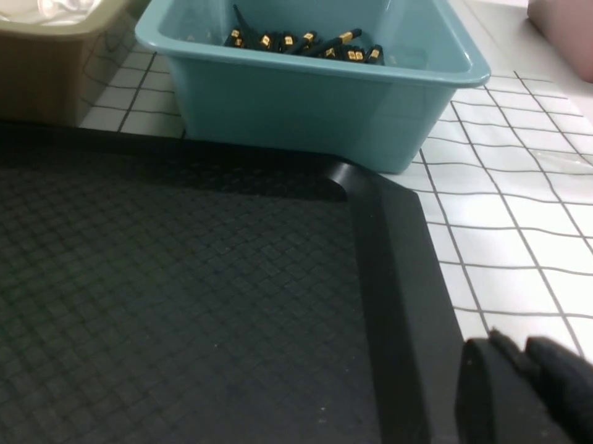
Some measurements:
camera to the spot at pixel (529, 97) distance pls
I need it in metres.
0.572

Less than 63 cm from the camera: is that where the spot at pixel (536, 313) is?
yes

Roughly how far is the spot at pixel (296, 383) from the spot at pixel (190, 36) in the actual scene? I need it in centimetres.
31.5

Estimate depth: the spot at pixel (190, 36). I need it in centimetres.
46.0

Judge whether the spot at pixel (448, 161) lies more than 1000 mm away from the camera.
no

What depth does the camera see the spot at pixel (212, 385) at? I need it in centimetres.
25.2

